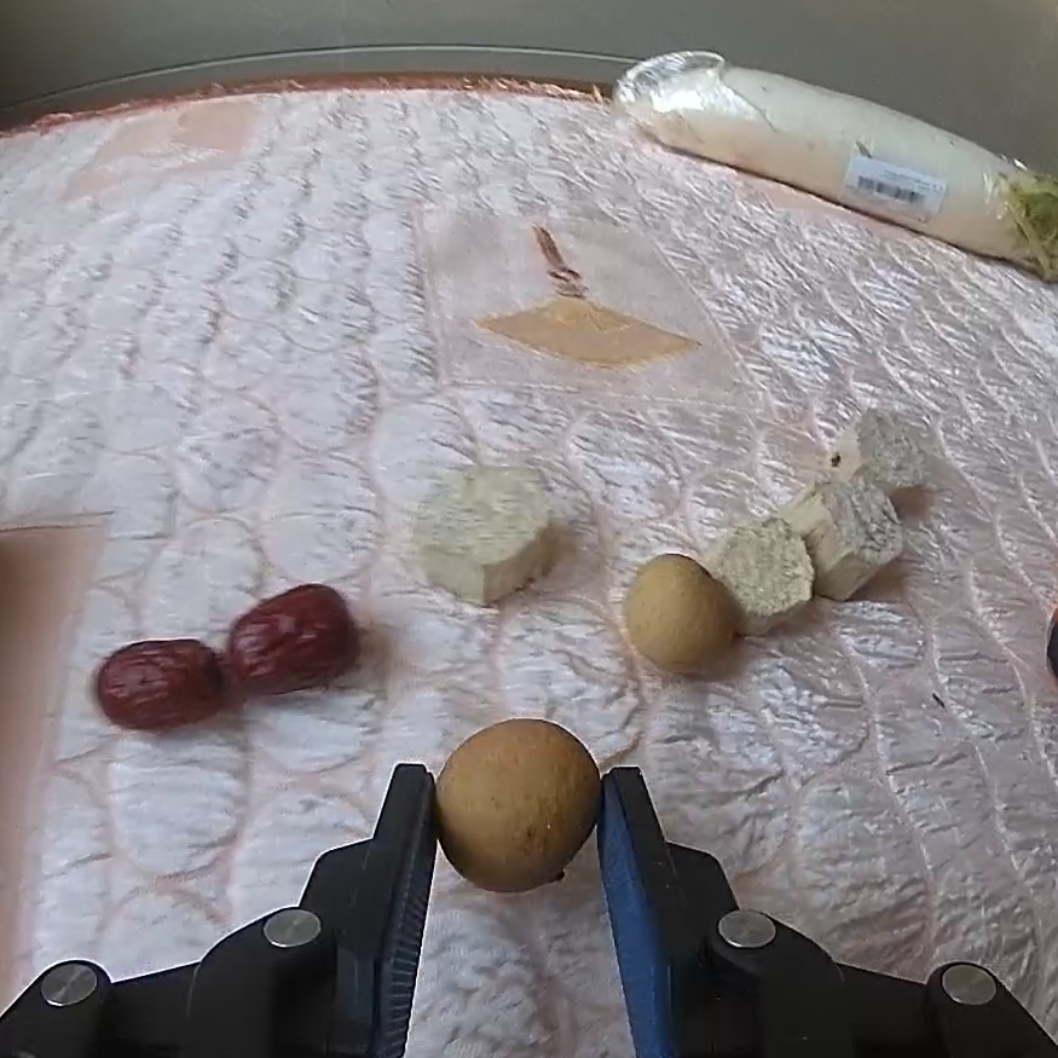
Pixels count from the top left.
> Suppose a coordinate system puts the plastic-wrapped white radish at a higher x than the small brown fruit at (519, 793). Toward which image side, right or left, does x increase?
Right
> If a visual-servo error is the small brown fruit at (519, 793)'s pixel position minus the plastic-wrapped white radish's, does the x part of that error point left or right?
Left
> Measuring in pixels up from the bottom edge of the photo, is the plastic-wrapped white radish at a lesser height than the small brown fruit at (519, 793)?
No
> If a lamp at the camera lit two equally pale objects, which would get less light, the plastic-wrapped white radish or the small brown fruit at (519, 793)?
The plastic-wrapped white radish
